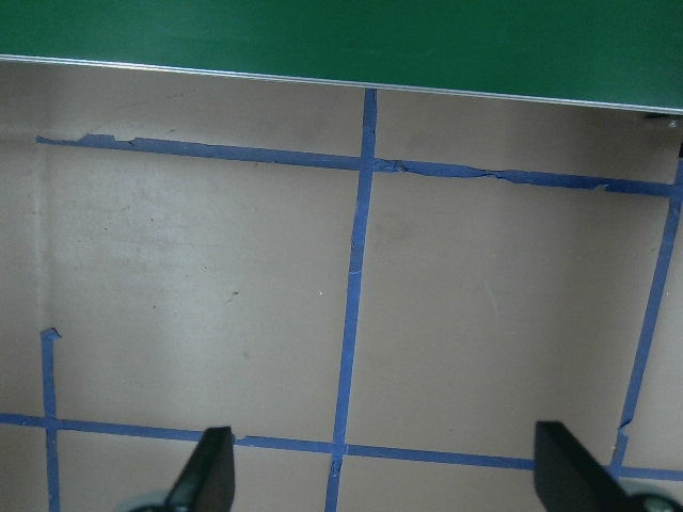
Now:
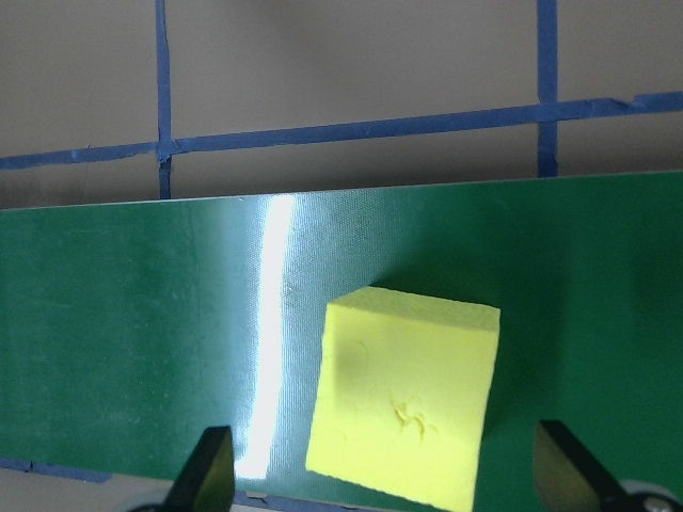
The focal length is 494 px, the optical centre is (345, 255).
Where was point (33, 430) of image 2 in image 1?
out of view
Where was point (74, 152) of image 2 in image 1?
out of view
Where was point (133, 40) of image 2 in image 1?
out of view
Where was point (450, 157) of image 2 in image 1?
out of view
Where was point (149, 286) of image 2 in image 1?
out of view
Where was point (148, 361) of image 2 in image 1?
out of view
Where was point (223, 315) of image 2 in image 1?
out of view
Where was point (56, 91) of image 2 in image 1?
out of view
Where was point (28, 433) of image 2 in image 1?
out of view
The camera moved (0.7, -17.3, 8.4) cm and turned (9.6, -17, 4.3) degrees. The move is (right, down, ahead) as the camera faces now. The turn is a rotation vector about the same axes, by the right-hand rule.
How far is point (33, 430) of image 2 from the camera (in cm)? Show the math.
In image 1: out of view, so can't triangulate
Depth by eye: about 28.8 cm
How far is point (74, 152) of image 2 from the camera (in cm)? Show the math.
In image 1: out of view, so can't triangulate
Depth by eye: about 35.4 cm
